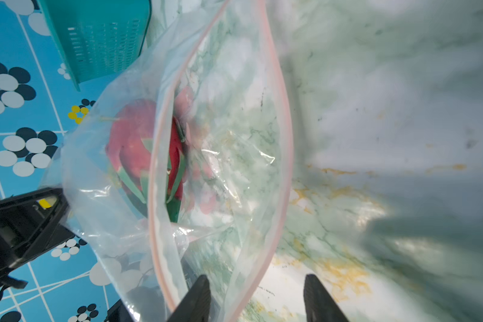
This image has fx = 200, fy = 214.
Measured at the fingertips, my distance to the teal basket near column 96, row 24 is 312 mm.
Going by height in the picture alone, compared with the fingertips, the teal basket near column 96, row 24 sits higher.
